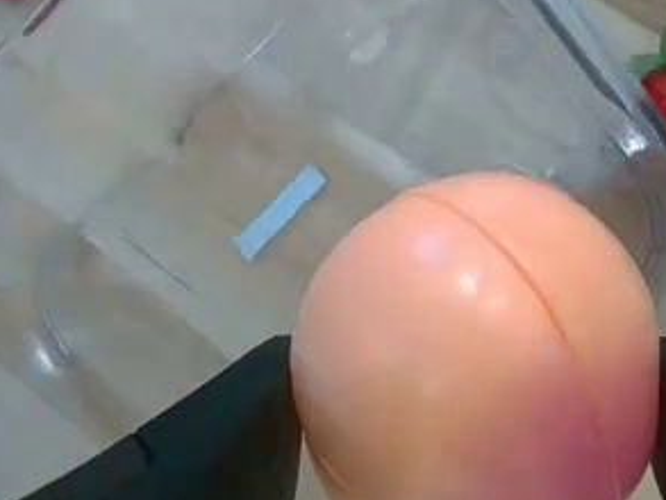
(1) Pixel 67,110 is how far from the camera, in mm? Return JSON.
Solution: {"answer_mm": 317}
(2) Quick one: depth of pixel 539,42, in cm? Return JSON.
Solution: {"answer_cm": 23.3}
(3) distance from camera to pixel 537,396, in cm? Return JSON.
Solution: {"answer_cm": 8.2}
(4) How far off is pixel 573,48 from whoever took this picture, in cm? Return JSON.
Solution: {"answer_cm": 22.9}
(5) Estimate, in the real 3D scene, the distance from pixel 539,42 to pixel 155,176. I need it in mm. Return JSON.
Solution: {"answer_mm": 156}
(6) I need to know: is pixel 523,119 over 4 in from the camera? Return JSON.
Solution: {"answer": true}
